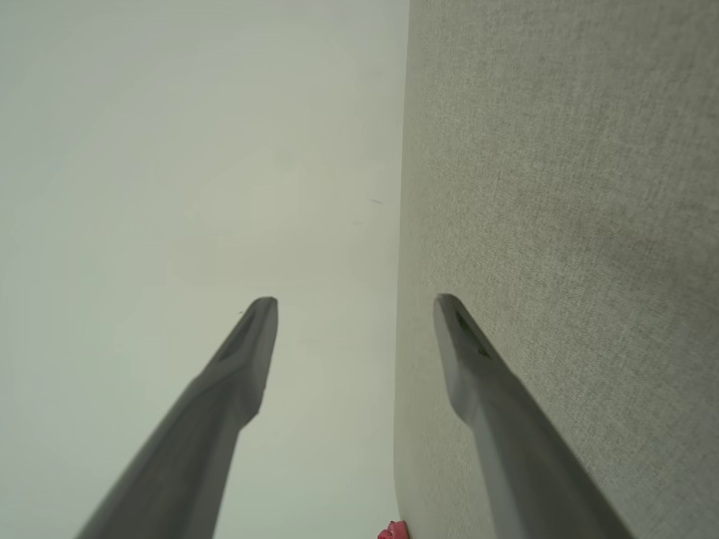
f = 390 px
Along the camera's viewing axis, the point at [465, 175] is 236 mm out.
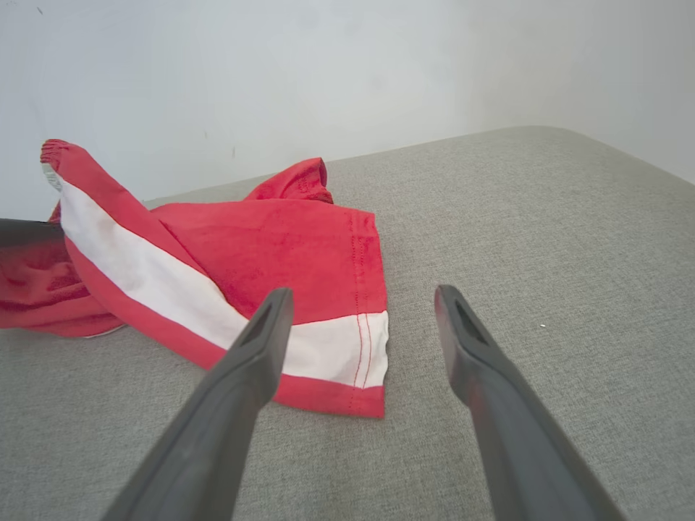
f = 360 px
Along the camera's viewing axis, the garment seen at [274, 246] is 241 mm out.
